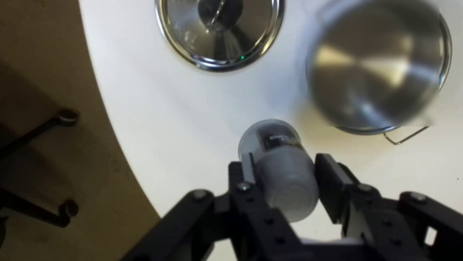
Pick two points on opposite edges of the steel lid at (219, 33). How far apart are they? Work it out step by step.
True size ≈ 9.8 cm
Edge pixels: (162, 33), (277, 33)
Apparent size = 277 - 162 = 115 px
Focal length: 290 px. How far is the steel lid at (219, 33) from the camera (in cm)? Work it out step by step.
Depth = focal length × true size / apparent size = 290 × 9.8 / 115 = 24.7 cm
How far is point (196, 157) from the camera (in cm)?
29.7
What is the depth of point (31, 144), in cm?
122.4
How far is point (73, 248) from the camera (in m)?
1.46
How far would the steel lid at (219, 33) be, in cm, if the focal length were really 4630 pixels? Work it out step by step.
Depth = focal length × true size / apparent size = 4630 × 9.8 / 115 = 394.6 cm
